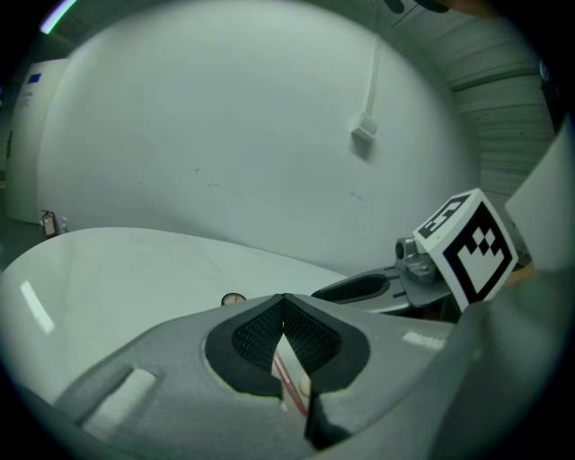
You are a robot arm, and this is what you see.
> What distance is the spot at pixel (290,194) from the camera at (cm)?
Estimated at 46.3 centimeters.
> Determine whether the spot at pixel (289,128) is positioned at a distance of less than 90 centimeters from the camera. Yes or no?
Yes
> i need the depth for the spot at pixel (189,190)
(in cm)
Its depth is about 40.8 centimeters.
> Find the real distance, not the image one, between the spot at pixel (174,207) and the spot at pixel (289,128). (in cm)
Just about 49.7 centimeters.
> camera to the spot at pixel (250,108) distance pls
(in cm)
Somewhere near 36.4 centimeters.
